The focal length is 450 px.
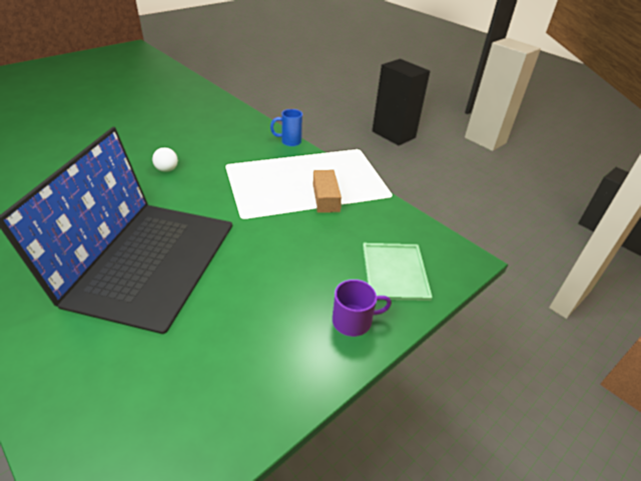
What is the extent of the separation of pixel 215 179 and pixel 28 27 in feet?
3.993

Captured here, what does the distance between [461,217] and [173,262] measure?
1.948m

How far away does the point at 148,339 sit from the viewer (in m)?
0.892

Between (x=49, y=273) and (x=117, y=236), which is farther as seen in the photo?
(x=117, y=236)

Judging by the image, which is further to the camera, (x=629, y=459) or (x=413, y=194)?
(x=413, y=194)

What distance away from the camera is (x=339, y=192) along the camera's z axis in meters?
1.211

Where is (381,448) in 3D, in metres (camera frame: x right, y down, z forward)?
(0.212, 0.726, 1.586)

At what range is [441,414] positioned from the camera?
5.559 ft

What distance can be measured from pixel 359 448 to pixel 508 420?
0.578 m

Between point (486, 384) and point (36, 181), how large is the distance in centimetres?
170.8

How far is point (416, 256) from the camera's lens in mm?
1112

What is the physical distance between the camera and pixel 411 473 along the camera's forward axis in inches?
60.18

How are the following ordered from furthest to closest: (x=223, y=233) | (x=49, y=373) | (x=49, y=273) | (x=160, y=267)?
(x=223, y=233)
(x=160, y=267)
(x=49, y=273)
(x=49, y=373)

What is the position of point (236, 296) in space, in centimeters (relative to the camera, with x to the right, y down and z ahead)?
(-18.2, 12.1, 98.8)

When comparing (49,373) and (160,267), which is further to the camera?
(160,267)

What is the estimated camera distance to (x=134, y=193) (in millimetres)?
1135

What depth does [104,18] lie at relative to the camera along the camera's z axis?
78.50 inches

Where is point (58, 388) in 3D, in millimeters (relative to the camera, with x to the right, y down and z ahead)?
(-464, 262, 805)

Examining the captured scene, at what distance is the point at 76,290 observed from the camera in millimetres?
960

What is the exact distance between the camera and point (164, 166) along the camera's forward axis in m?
1.291

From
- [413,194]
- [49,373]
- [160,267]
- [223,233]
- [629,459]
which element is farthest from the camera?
[413,194]

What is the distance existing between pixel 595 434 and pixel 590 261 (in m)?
0.669

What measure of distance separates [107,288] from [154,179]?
1.406 ft
